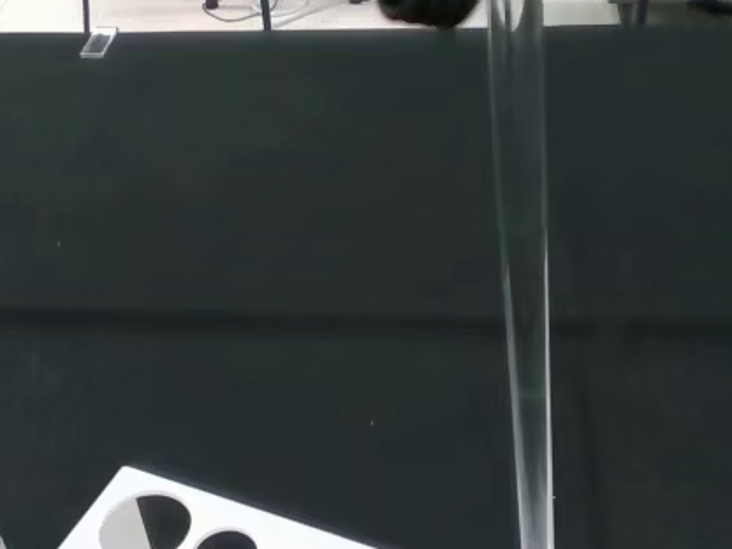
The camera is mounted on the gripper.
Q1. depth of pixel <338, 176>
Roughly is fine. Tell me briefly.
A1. About 0.68 m.

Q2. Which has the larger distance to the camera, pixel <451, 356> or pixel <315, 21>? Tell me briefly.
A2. Pixel <315, 21> is more distant.

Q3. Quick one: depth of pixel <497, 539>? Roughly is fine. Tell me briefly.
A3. About 0.46 m from the camera.

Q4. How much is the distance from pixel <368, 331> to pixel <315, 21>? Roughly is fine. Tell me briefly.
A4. approx 1.94 m

